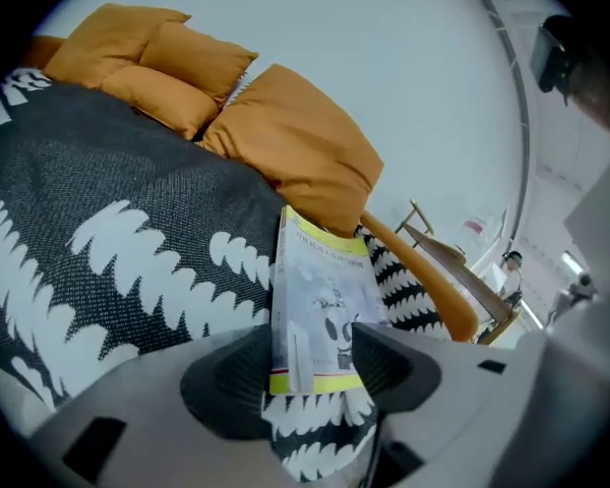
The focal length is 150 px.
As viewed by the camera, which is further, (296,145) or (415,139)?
(415,139)

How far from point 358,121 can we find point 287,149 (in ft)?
1.479

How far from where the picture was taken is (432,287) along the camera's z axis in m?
0.279

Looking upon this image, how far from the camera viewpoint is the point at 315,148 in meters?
0.384

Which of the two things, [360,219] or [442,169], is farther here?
[442,169]

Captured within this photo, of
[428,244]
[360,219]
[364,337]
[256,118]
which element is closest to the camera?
[364,337]

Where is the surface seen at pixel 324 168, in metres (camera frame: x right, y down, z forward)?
(0.054, -0.212, 0.401)

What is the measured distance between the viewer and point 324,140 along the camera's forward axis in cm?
38.3

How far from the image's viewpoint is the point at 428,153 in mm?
657

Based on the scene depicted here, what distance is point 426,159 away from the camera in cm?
67.5

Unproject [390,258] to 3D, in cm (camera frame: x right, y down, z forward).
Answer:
(21.7, 3.7, 35.4)

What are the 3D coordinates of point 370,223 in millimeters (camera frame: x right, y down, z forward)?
(243, -79, 538)

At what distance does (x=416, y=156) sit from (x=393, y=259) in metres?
0.726

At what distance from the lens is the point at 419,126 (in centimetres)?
57.4

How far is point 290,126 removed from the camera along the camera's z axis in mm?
348

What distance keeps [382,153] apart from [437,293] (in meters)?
0.679

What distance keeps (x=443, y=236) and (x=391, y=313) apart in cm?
122.2

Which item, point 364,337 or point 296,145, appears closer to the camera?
point 364,337

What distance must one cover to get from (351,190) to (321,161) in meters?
0.126

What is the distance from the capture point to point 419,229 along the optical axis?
89.6 centimetres

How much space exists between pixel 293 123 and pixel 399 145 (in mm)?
604

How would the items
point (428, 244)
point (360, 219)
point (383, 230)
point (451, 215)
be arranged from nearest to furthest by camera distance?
1. point (383, 230)
2. point (360, 219)
3. point (428, 244)
4. point (451, 215)

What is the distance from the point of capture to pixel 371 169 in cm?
47.7
